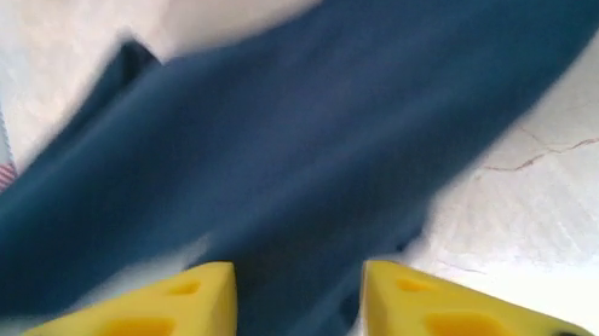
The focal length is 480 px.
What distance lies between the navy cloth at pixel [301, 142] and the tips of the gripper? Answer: 5.4 inches
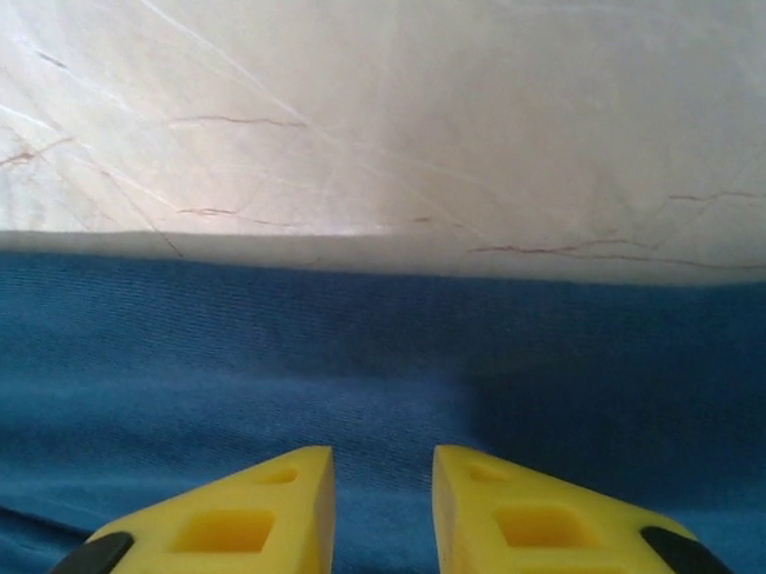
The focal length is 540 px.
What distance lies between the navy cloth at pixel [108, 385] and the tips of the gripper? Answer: 2.8 inches
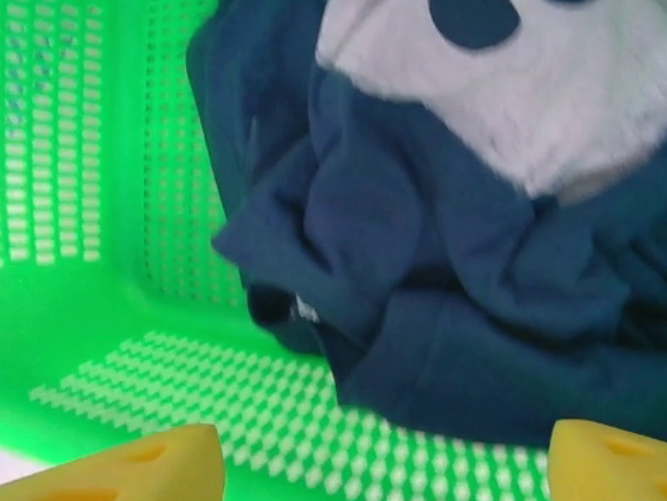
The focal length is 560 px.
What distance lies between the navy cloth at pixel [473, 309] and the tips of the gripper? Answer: 4.0 inches
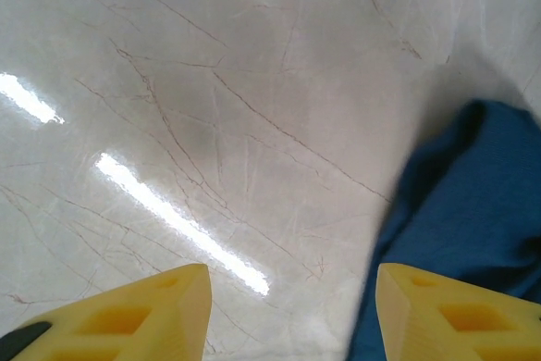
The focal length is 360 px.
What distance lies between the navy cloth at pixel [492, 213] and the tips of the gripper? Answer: 3.6 inches
